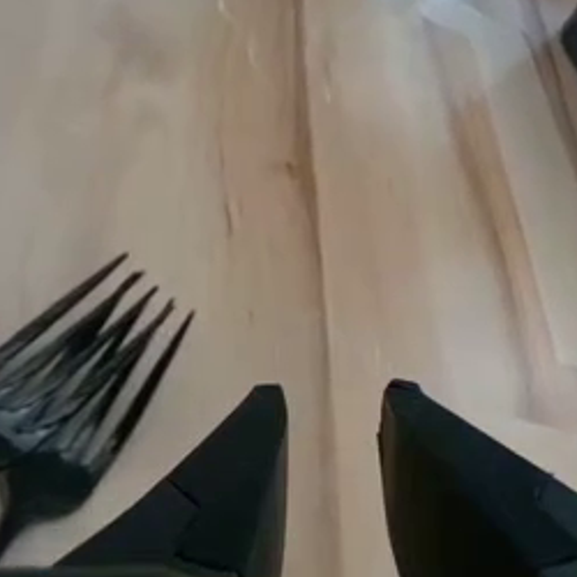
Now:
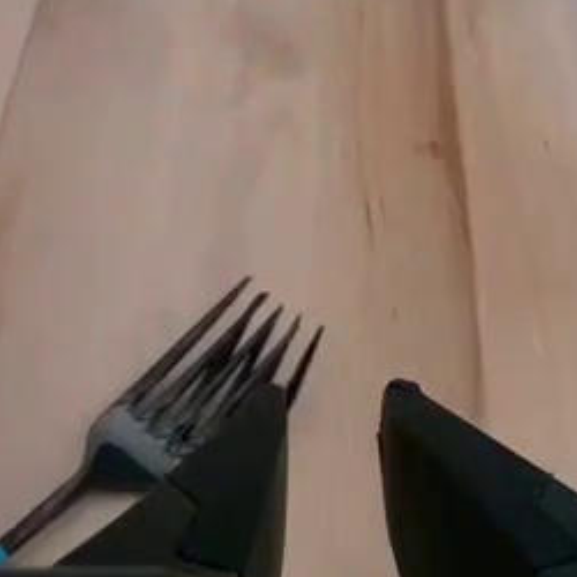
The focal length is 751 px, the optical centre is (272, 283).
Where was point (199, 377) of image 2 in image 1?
[62, 352]
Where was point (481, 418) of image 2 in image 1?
[328, 420]
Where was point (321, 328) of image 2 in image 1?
[191, 316]
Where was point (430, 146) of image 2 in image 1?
[287, 167]
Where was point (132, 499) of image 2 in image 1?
out of view
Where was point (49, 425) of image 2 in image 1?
out of view
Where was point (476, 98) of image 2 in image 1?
[329, 131]
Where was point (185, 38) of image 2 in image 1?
[57, 23]
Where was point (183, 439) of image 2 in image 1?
[40, 414]
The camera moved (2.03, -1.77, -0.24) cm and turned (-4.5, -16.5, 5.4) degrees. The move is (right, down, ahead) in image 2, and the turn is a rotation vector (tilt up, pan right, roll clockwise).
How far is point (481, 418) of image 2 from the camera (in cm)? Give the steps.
In image 1: (328, 420)
Lens distortion: small
Corrected for the turn = (328, 420) rotated by (4.5, 16.5, -5.4) degrees = (566, 350)
Disparity in x = 566 - 481 = 85 px
Pixels from centre = 566 - 272 = 294 px
Depth = (focal length * move right - pixels from centre * move ahead) / disparity = (751 * 2.03 - 294 * (-0.24)) / 85 = (1524.53 - (-70.56)) / 85 = 1595.09 / 85 = 18.8 cm
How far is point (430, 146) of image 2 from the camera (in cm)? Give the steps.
In image 1: (287, 167)
Lens distortion: small
Corrected for the turn = (287, 167) rotated by (4.5, 16.5, -5.4) degrees = (498, 87)
Disparity in x = 498 - 430 = 68 px
Pixels from centre = 498 - 272 = 226 px
Depth = (focal length * move right - pixels from centre * move ahead) / disparity = (751 * 2.03 - 226 * (-0.24)) / 68 = (1524.53 - (-54.24)) / 68 = 1578.77 / 68 = 23.2 cm
